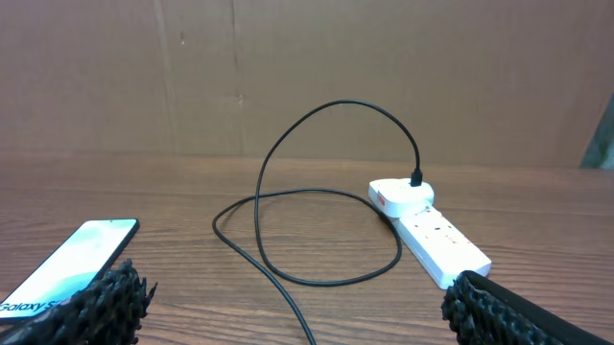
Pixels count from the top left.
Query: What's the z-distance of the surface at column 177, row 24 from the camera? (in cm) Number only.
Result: 55.6
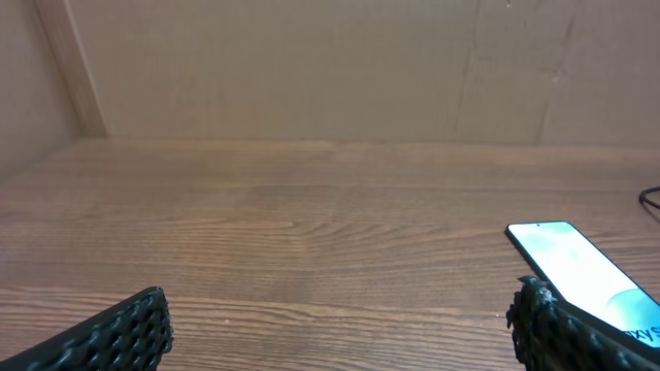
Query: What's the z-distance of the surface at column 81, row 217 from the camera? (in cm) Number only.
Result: 42.2
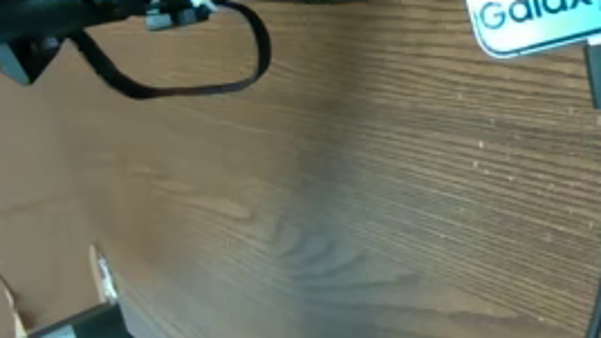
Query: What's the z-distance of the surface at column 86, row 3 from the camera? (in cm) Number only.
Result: 22.9
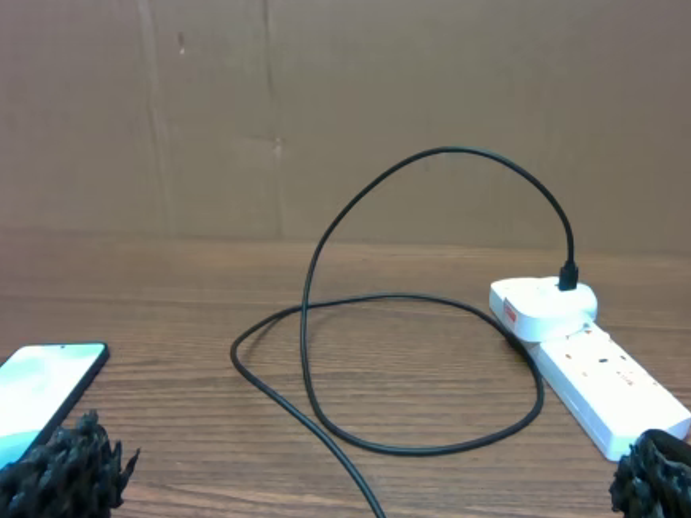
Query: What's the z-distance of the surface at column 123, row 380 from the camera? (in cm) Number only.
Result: 41.1
